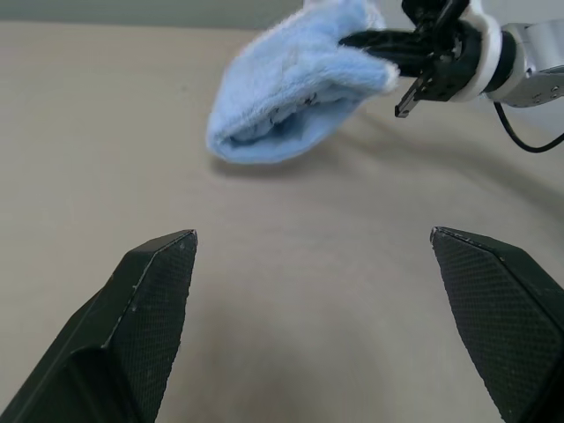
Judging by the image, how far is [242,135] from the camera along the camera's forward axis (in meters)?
0.270

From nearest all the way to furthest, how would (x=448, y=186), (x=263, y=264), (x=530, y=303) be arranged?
(x=530, y=303) → (x=263, y=264) → (x=448, y=186)

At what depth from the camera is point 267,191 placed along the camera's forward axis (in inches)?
11.50

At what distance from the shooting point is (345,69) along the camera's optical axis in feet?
0.753

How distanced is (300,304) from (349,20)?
214mm

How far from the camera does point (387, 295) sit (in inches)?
9.00

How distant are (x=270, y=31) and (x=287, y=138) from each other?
0.088 meters

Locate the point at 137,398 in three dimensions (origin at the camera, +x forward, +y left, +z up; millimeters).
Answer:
(64, 27, -34)

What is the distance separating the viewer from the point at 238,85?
266mm

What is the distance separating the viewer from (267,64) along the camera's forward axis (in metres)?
0.257

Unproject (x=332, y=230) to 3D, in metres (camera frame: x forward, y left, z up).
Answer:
(0.271, -0.039, -0.013)

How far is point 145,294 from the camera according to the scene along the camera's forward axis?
6.8 centimetres

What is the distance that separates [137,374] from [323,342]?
141 mm

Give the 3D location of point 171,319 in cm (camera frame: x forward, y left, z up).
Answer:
(8.2, 2.6, -2.5)

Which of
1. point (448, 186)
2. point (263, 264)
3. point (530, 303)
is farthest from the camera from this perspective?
point (448, 186)

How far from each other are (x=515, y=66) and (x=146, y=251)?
12.31 inches

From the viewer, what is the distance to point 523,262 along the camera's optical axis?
0.238 feet

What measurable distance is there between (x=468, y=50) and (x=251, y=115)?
16.5 centimetres

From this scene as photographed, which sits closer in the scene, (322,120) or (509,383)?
(509,383)

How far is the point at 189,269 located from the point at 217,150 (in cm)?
18.4

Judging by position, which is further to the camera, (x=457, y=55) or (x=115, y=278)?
(x=457, y=55)

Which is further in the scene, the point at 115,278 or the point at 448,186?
the point at 448,186

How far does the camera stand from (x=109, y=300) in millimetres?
65
